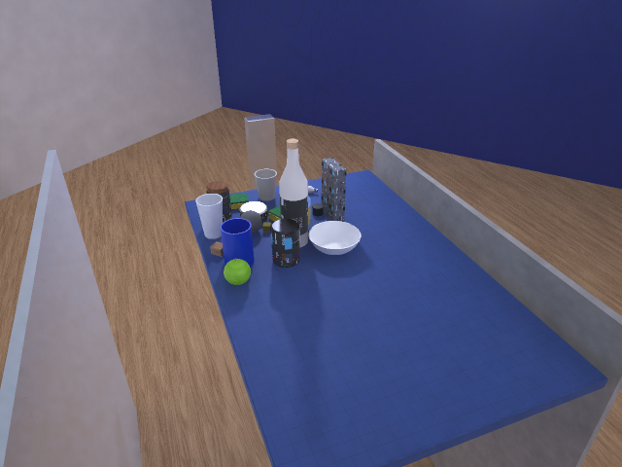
### So is the spot at pixel 229,247 further from the camera than 3 m, would you say? Answer in JSON.
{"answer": false}

### How far does the cup at pixel 265,184 lie from the point of view of this shot (m)? Answer in JSON.
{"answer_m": 1.52}

### how far between the box at pixel 333,189 and the spot at pixel 436,254
Use m. Answer in JSON.
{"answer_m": 0.34}

### I want to know how far the bowl at pixel 334,236 is from the camera. Use m. Answer in JSON.
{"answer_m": 1.37}

### Which has the larger depth value, the spot at pixel 324,176 or the spot at pixel 246,260? Answer in JSON.
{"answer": "spot at pixel 324,176"}

### Work out how far the box at pixel 333,189 is from the camera's viewpoint. Use m. Answer in JSON.
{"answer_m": 1.39}

### Which is closest to the camera between the spot at pixel 436,254 and the spot at pixel 196,432? Answer in JSON.
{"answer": "spot at pixel 436,254"}

